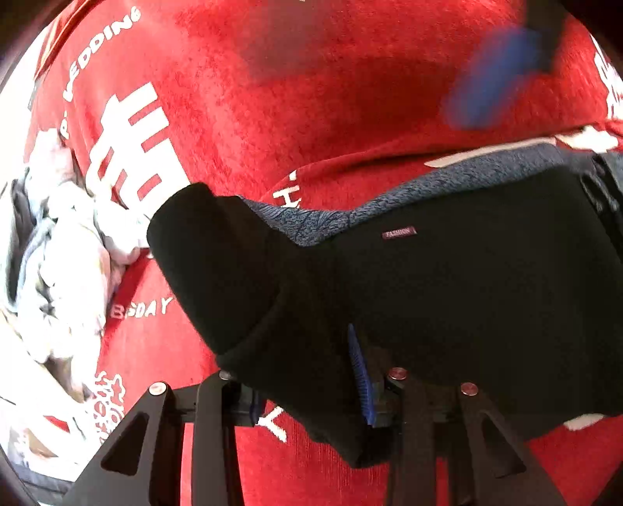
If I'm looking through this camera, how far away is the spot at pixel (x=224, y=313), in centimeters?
6.1
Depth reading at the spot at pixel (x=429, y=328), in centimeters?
12.0
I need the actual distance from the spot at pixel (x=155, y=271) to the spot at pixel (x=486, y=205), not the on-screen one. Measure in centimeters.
43.4
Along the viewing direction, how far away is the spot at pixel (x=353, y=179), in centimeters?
23.9
